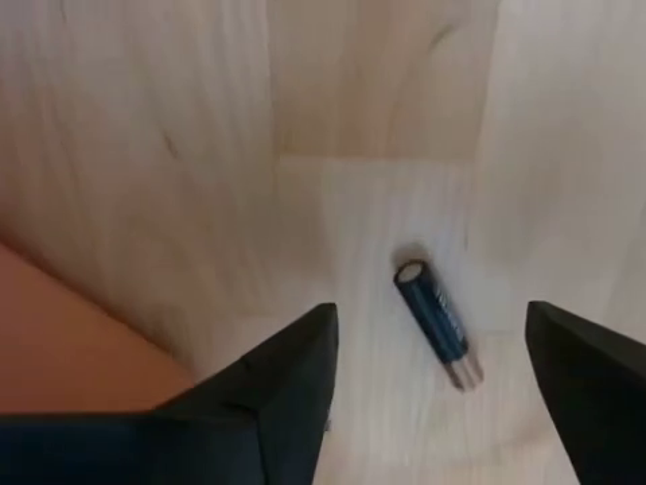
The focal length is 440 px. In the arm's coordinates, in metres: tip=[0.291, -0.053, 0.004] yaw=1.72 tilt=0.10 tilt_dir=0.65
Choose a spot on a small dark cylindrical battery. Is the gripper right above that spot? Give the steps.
Small dark cylindrical battery: at (436, 324)
Where the gripper would land: (430, 313)
Error right in the picture ≈ 0.002 m
Error up in the picture ≈ -0.003 m
Picture right, in the arm's axes = (cos(yaw), sin(yaw)) = (cos(1.72), sin(1.72)) = (-0.149, 0.989)
Picture up, in the arm's axes = (-sin(yaw), cos(yaw)) = (-0.989, -0.149)
Move = error right · picture right + error up · picture up = 0.002 · (-0.149, 0.989) + (-0.003) · (-0.989, -0.149) = (0.003, 0.002) m
Goal = tip + move = (0.291, -0.053) + (0.003, 0.002) = (0.294, -0.051) m
Length of the move = √(0.003² + 0.002²) = 0.004 m
Lined up (within 0.02 m)? 0.004 < 0.02, so yes
